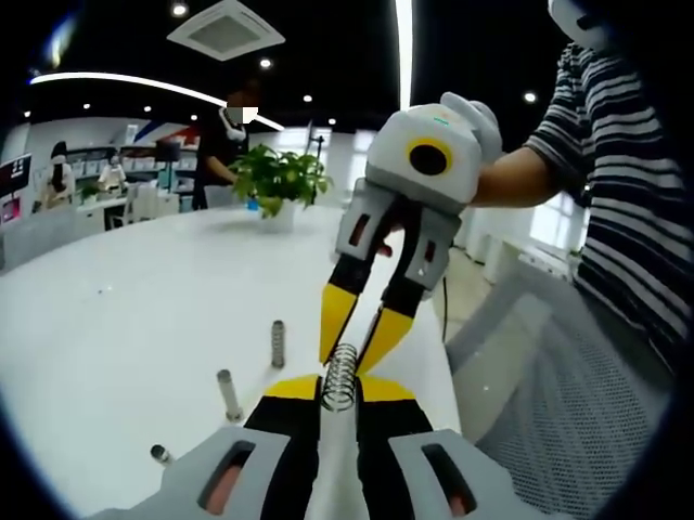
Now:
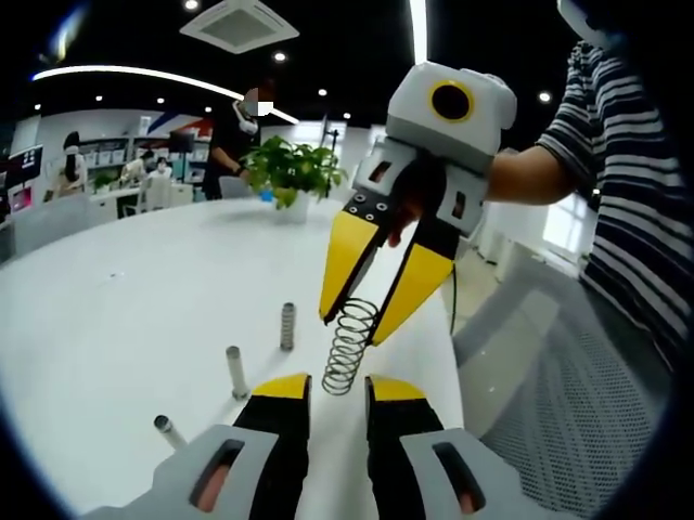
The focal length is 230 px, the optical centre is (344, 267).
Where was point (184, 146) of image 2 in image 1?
[170, 155]
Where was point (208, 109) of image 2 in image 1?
[194, 117]
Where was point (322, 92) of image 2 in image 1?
[307, 98]
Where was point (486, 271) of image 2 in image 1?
[474, 271]
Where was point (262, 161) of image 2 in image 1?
[247, 171]
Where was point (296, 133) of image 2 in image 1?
[281, 140]
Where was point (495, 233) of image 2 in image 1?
[481, 233]
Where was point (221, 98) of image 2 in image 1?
[207, 105]
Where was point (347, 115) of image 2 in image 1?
[332, 121]
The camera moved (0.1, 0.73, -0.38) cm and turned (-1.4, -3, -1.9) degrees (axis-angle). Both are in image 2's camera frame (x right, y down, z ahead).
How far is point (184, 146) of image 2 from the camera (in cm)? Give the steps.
Same point in image 1: (170, 155)
Lens distortion: too large to triangulate
Estimated depth ≈ 254.4 cm
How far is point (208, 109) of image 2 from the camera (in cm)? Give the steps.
Same point in image 1: (194, 117)
Lens distortion: too large to triangulate
Estimated depth ≈ 346.5 cm
